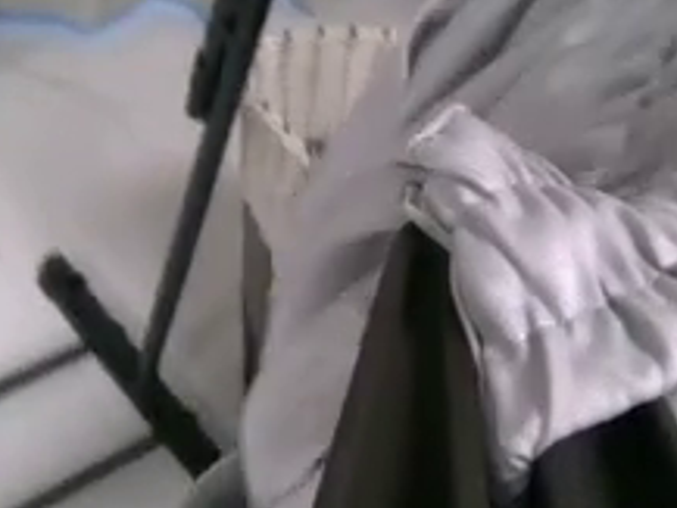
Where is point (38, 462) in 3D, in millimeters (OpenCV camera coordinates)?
(-326, 230, 1123)

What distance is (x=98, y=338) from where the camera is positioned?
48.05 inches

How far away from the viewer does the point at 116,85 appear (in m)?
1.549

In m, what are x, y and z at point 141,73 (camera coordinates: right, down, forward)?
(-0.301, -0.280, 1.587)

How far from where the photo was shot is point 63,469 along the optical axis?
3.695 ft

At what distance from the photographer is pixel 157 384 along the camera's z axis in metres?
1.180

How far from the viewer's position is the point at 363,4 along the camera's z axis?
1.885 meters

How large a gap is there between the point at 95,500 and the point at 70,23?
78.8cm

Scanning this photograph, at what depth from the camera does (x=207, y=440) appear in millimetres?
1165

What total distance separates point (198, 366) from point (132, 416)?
11.2 centimetres

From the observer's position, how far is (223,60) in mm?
840

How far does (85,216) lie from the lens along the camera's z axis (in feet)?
4.496

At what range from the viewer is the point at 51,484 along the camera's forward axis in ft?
3.644

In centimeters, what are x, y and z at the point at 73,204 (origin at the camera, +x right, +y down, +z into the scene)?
(-35.2, -6.6, 137.5)
